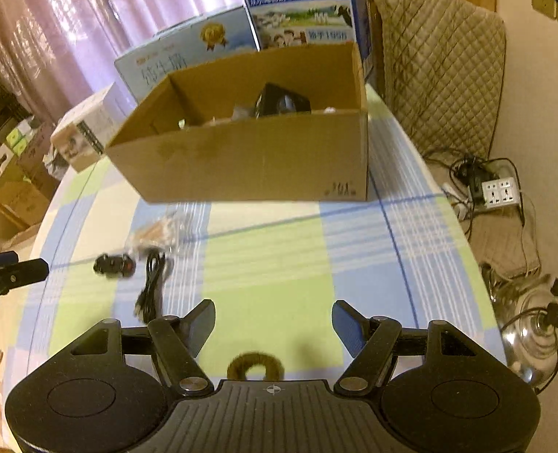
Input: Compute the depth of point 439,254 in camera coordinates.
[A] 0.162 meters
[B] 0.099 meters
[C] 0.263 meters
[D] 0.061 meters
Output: [C] 0.263 meters
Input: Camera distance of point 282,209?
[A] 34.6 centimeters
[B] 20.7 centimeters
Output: [A] 34.6 centimeters
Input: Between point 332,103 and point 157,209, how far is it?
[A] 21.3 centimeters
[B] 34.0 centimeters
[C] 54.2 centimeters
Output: [B] 34.0 centimeters
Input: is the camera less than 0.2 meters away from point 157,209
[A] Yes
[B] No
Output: [B] No
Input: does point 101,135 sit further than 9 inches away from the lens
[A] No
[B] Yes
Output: [B] Yes
